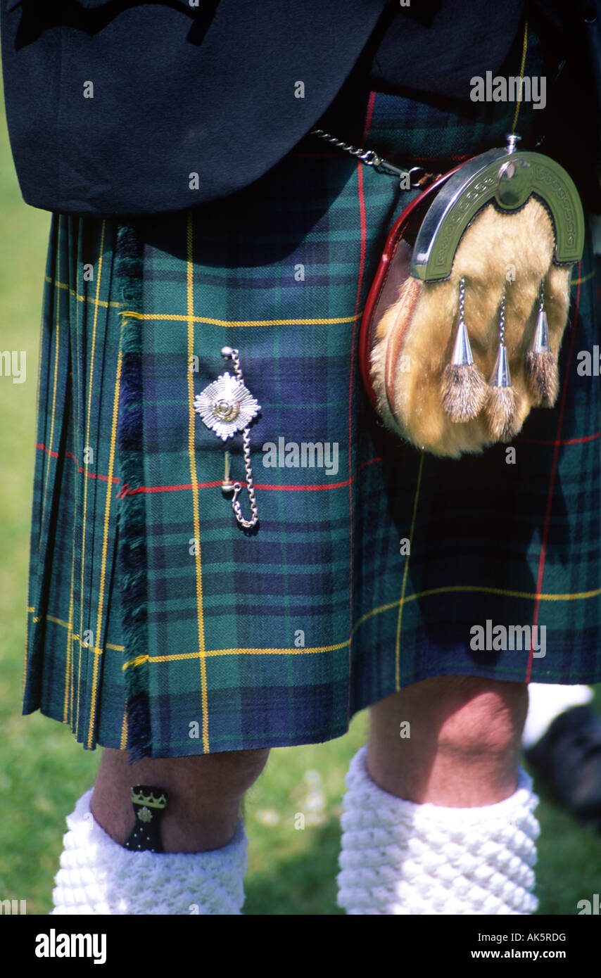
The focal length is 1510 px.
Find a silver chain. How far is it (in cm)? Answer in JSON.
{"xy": [247, 463], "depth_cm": 94.8}
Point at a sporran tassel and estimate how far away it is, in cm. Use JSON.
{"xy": [501, 391], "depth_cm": 97.6}
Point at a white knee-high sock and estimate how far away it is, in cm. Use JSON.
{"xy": [435, 852], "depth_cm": 110.6}
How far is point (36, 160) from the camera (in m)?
0.921
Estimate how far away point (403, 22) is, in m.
0.911
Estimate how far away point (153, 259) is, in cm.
91.5
